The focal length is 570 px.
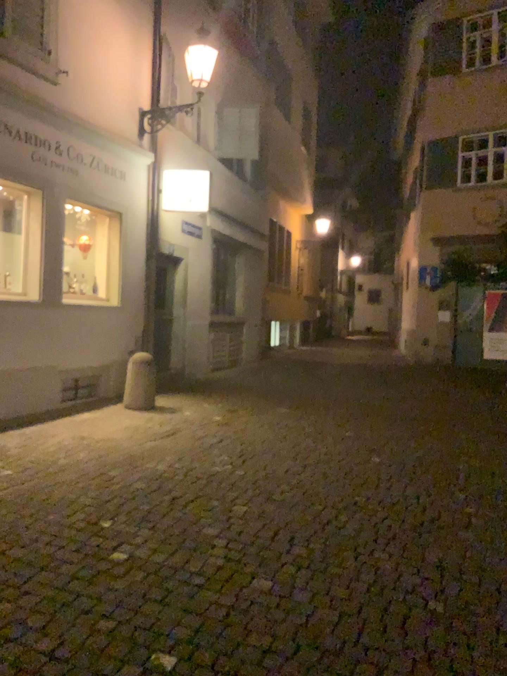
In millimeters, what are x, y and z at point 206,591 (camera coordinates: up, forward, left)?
(-1311, 2852, 234)

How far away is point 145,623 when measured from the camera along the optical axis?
2553 mm

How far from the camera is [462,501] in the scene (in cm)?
441

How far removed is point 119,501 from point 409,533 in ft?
6.44

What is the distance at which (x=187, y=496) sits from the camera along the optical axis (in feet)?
13.5

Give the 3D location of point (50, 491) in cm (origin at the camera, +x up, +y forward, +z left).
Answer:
(-113, 400, 143)

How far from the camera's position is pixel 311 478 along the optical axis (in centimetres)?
472

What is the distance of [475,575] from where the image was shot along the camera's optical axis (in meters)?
3.27

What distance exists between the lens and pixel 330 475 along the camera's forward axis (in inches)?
190

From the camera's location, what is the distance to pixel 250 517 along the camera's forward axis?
382 cm

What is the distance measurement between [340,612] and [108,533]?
4.80 ft

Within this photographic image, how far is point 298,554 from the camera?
332cm

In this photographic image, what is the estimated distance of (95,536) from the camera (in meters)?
3.37

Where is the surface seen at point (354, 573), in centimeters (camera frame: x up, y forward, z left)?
(-134, 314, -56)

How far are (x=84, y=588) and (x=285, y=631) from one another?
1.01 m
